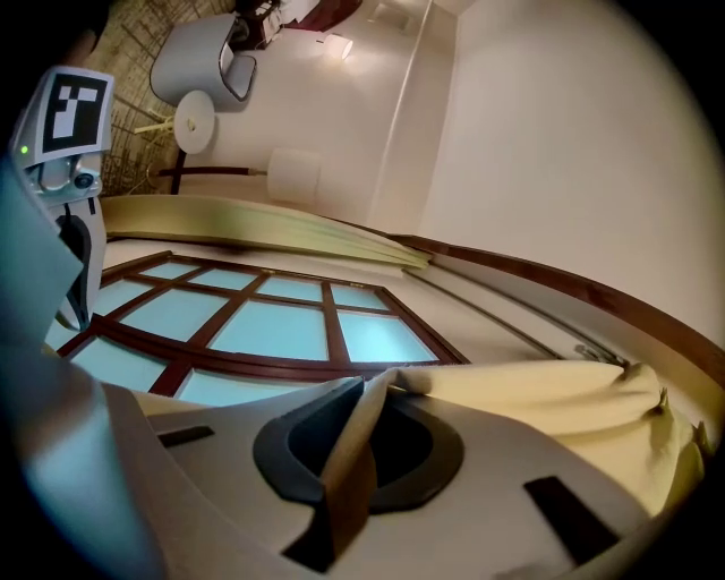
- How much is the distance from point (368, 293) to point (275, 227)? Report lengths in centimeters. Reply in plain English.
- A straight line from point (368, 293) to point (275, 227) would be 57.3 cm long.
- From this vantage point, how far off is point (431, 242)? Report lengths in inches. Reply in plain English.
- From the lens, point (431, 242) is about 34.2 in away.
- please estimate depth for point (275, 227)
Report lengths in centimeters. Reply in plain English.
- In camera coordinates, point (275, 227) has a depth of 77.4 cm.
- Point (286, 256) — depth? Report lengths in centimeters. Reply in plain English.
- Point (286, 256) has a depth from the camera of 98.1 cm.
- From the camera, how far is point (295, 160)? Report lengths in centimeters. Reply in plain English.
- In this image, the depth of point (295, 160) is roughly 102.8 cm.
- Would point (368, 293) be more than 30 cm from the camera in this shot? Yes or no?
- yes
